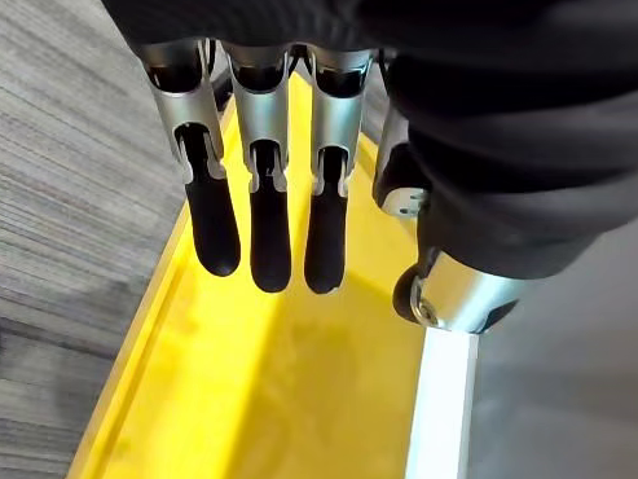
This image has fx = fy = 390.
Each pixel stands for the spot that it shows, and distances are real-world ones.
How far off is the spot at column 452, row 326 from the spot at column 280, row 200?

7.4 cm.

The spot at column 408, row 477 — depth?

59.2 cm.

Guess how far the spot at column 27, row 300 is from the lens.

53.2 cm.

